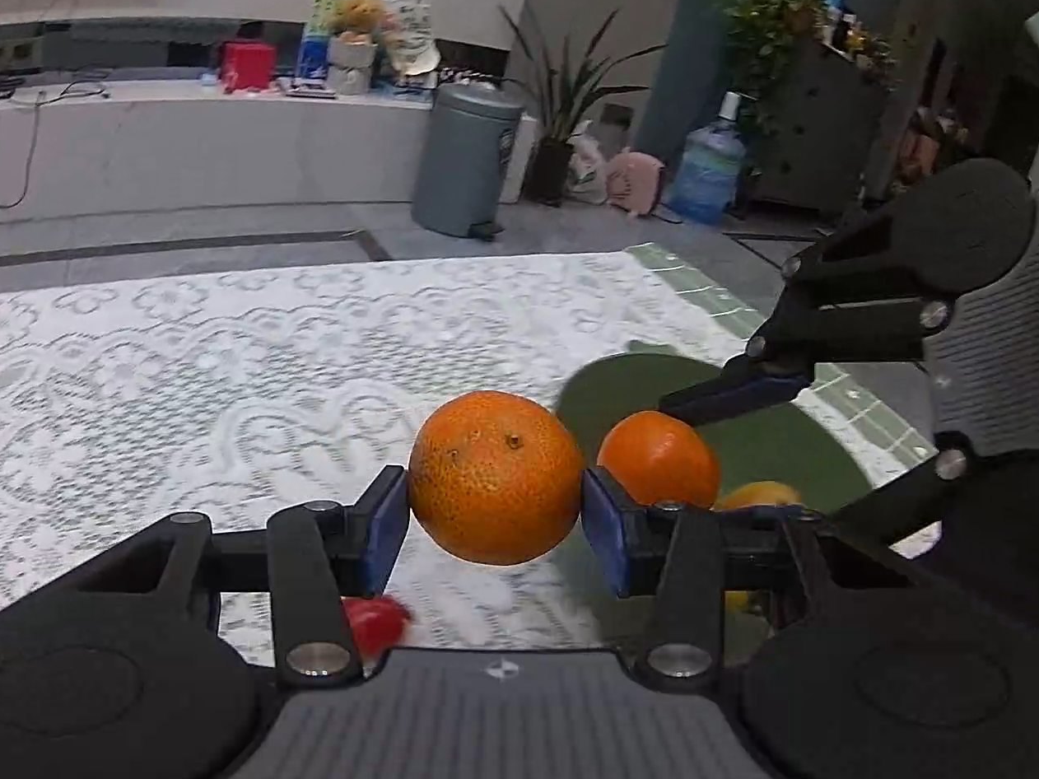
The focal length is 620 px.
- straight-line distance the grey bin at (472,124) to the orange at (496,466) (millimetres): 1565
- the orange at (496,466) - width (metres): 0.04
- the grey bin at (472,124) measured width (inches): 9
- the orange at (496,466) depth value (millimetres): 141
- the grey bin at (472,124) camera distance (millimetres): 1588
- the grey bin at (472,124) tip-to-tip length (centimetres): 43
